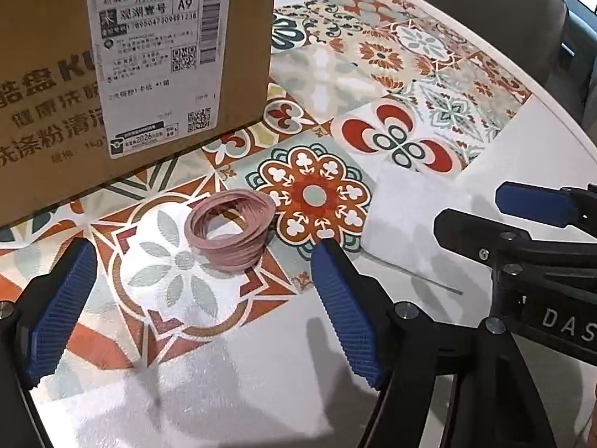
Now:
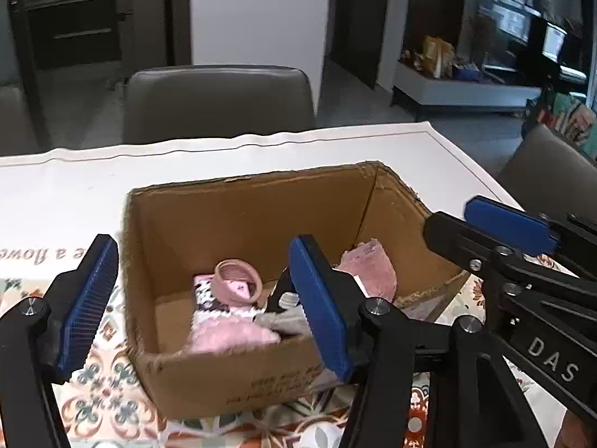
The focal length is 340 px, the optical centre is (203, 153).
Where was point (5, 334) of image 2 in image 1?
on the gripper
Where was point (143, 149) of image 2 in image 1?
out of view
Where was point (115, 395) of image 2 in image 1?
out of view
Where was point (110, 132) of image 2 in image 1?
out of view
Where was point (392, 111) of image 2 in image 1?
out of view
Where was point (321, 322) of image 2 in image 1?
on the gripper
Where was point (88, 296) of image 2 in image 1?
on the gripper
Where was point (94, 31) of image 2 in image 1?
out of view
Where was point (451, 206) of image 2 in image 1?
out of view
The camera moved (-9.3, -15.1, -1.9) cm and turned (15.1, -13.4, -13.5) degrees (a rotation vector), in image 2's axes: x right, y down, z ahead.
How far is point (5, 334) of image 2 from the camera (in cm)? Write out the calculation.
Same point in image 1: it moves with the camera, so can't triangulate
Estimated depth ≈ 6.4 cm
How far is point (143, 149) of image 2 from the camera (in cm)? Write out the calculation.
Same point in image 1: out of view, so can't triangulate
Estimated depth ≈ 59.5 cm
